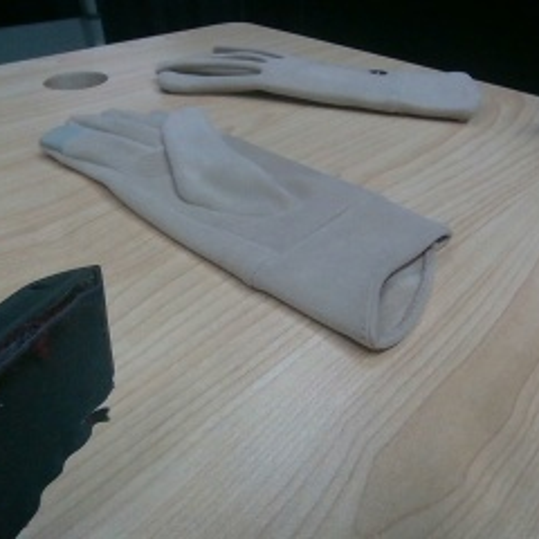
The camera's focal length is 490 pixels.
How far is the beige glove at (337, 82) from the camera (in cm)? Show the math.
Real size ≈ 24.7 cm
Edge pixels: (160, 66), (480, 96)
Size in the image = √((480 - 160)² + (96 - 66)²) = 321 px
Depth = focal length × real size / size in the image = 490 × 24.7 / 321 = 37.7 cm
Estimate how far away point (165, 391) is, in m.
0.16
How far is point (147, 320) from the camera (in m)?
0.18
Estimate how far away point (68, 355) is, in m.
0.07
